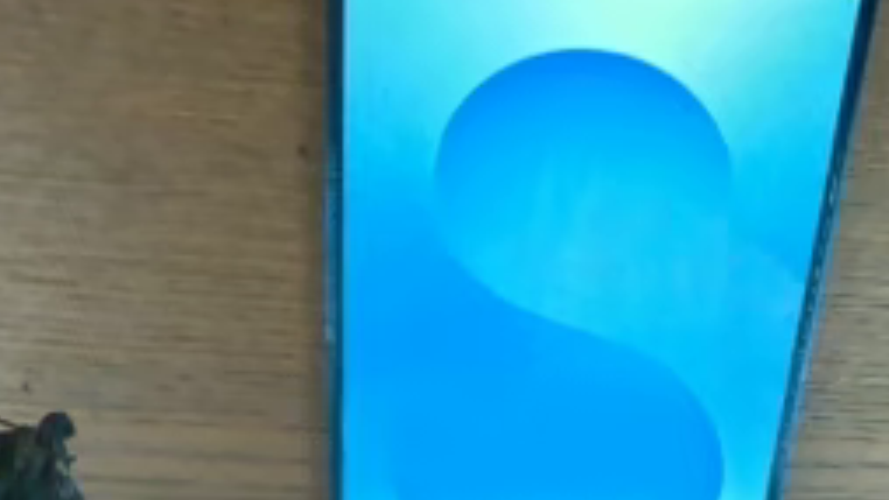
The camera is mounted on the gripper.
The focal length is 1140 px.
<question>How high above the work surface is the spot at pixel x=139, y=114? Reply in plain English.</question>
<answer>It's 0.0 cm up.</answer>
